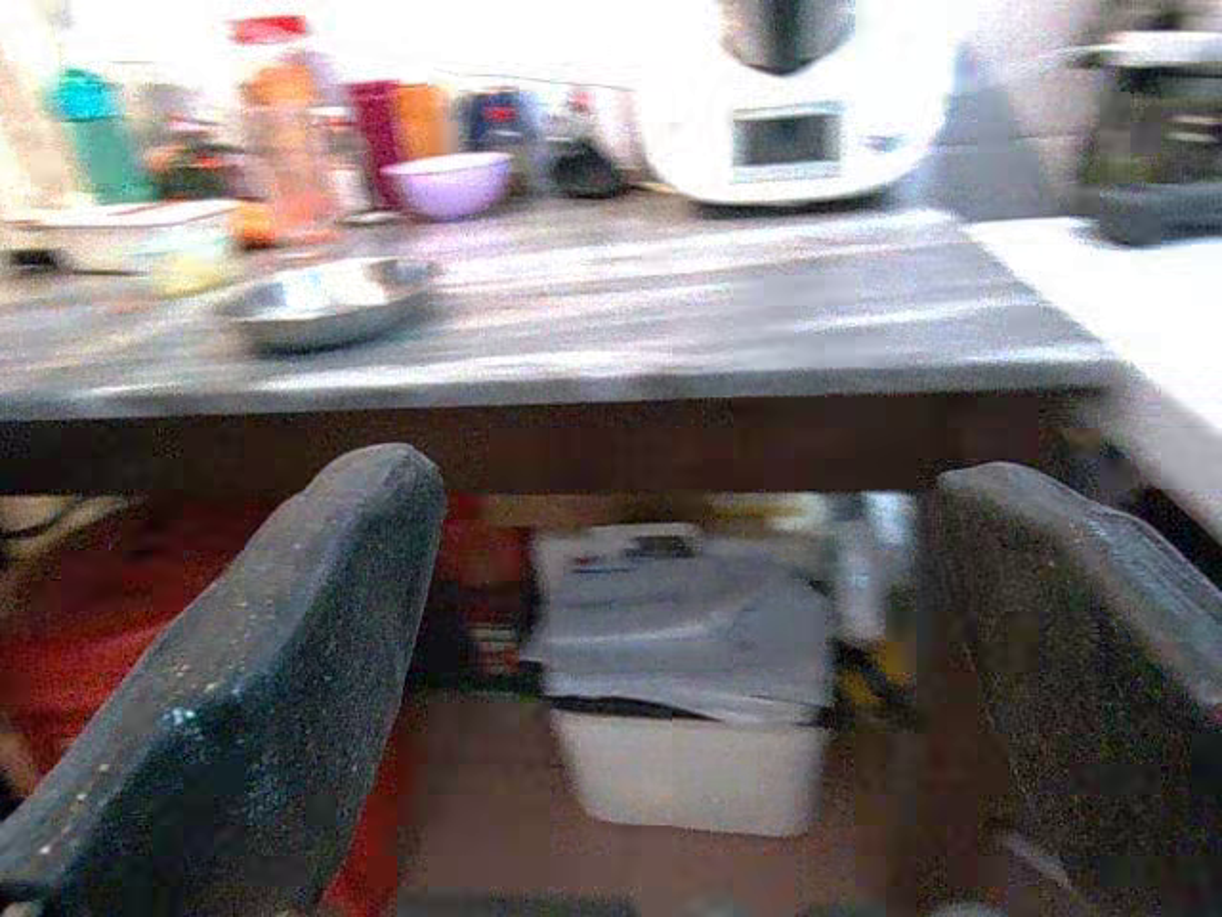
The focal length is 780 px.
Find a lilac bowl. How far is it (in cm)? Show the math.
Location: (455, 186)
Endpoints: (399, 194), (509, 178)
Apparent span = sqrt((509 - 399)^2 + (194 - 178)^2) = 111 px
Real span ≈ 13.2 cm
Distance from the camera = focal length * real span / apparent span = 780 * 13.2 / 111 = 92.8 cm
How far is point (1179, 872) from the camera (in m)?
0.062
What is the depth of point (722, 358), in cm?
43.9
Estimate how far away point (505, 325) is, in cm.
53.6
